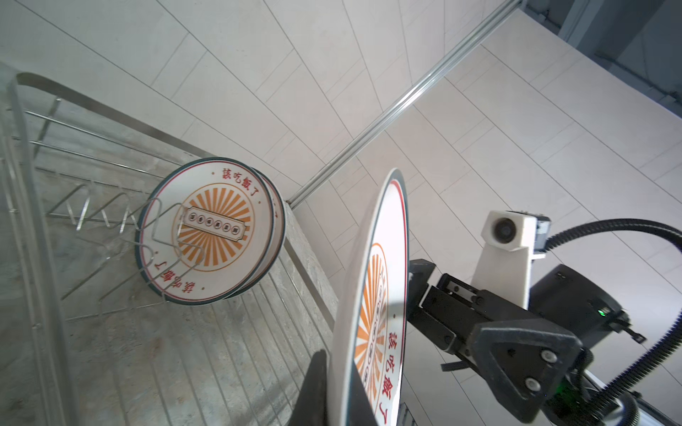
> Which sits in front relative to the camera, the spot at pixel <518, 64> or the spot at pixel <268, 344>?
the spot at pixel <268, 344>
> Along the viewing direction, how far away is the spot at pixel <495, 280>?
235 millimeters
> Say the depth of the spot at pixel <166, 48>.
419 millimeters
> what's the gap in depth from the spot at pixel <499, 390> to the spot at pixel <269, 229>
133 millimeters
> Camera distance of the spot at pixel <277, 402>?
353 millimeters
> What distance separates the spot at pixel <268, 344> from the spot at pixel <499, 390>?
338 millimeters
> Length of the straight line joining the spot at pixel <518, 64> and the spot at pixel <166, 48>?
924 millimeters
